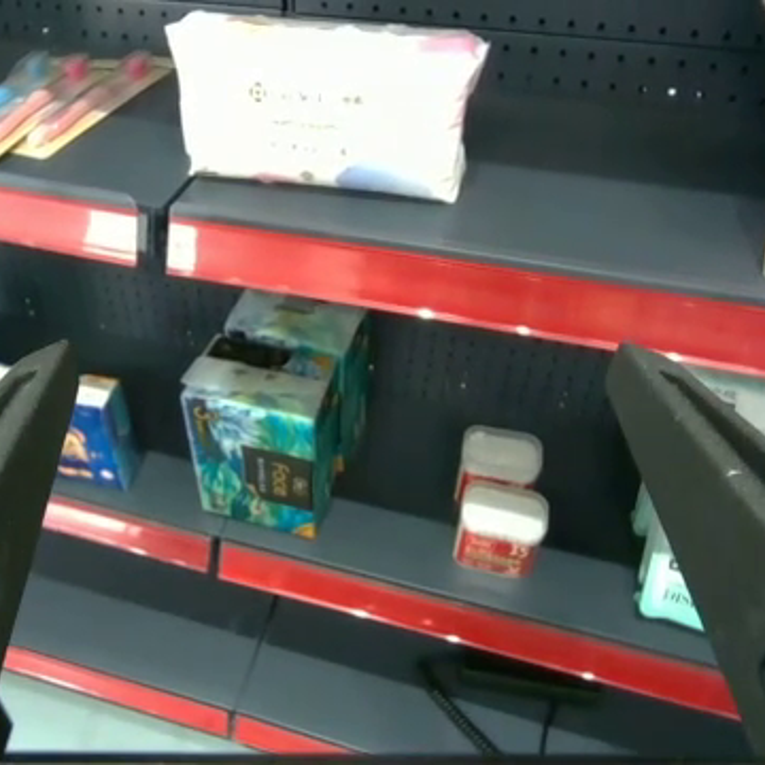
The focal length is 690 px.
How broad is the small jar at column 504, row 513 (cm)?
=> 8.0 cm
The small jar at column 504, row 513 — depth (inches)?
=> 26.6 in
